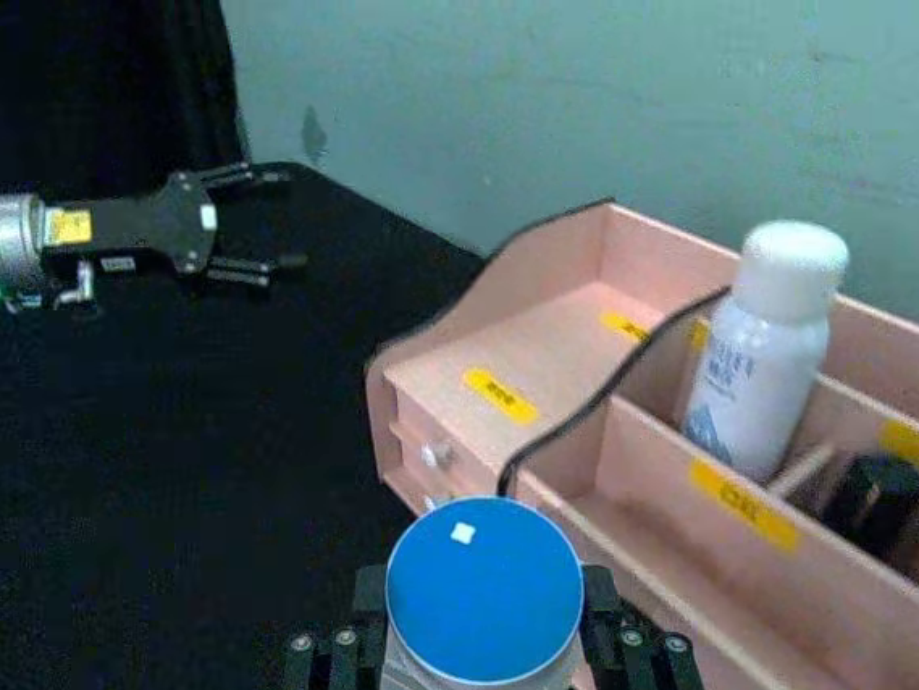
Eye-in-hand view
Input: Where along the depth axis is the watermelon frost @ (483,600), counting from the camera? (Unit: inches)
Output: 5.8 inches
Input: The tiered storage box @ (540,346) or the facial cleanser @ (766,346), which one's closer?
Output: The facial cleanser
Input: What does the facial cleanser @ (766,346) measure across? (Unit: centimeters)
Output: 4.4 centimeters
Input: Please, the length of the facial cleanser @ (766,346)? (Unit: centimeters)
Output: 10.0 centimeters
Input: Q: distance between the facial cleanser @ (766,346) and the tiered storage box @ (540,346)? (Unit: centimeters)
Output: 14.8 centimeters
